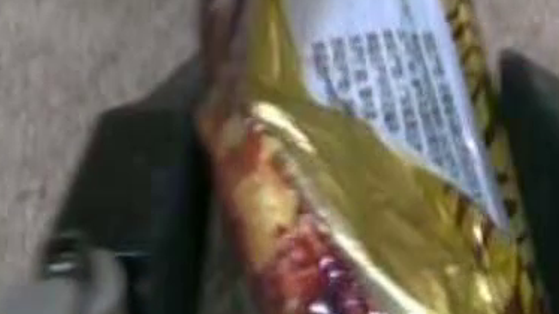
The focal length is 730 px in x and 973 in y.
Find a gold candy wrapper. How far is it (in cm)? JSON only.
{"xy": [351, 132], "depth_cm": 10.4}
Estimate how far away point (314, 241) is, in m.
0.097
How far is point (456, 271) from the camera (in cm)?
10.0
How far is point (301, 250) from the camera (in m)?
0.098
